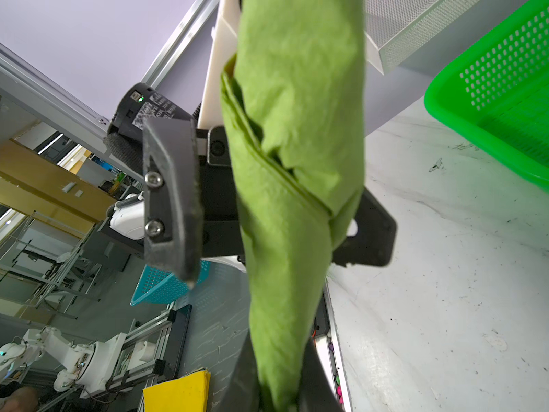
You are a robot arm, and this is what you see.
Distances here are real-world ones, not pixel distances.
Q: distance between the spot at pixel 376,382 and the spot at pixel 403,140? about 38.8cm
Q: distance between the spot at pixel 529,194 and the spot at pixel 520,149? about 6.5cm
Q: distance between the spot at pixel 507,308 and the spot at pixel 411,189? about 19.5cm
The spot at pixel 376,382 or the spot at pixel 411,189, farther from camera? the spot at pixel 411,189
